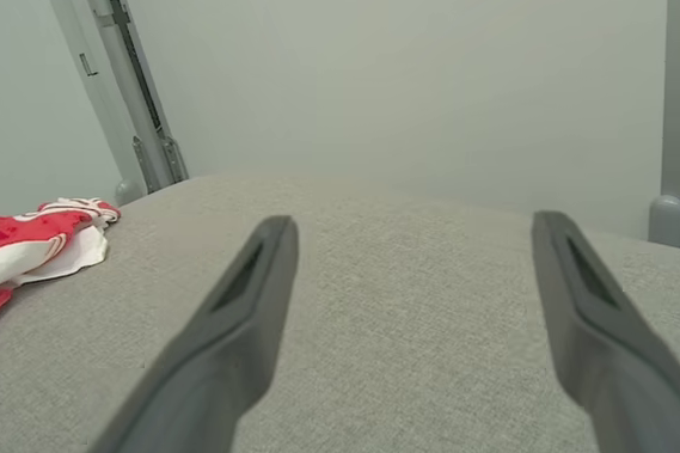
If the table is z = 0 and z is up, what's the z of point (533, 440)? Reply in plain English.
Its height is 0.0 centimeters.
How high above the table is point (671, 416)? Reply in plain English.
Its height is 15.0 centimeters.
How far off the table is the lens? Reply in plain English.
It's 20.7 centimeters up.
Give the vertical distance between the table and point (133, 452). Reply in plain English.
Its height is 15.8 centimeters.
